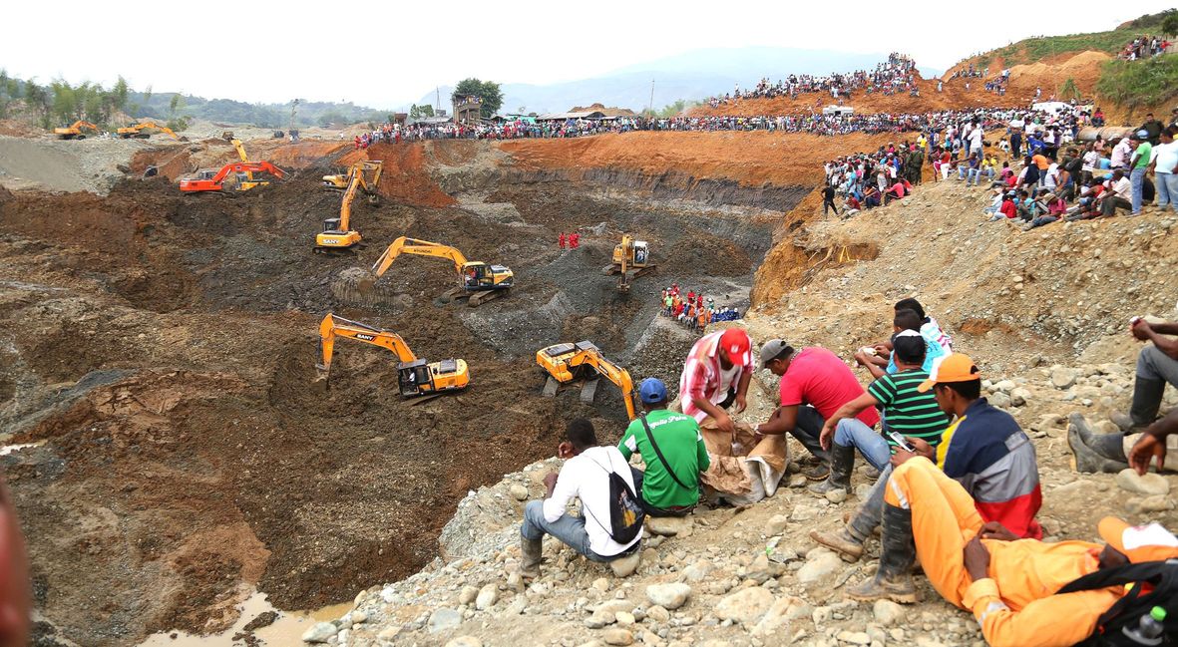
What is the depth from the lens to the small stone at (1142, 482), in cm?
425.8
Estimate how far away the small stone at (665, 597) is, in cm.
485.9
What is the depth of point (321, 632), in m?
6.441
